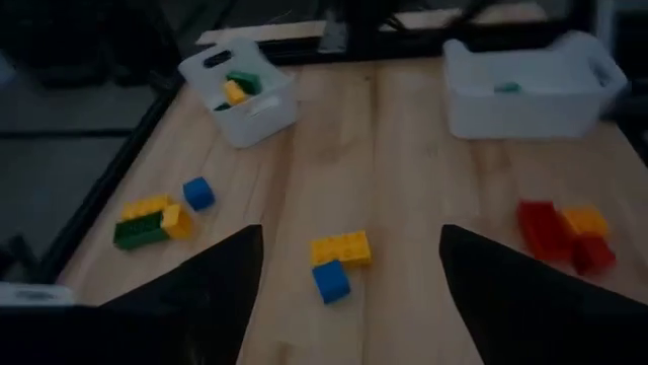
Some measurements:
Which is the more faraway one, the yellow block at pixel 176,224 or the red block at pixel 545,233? the yellow block
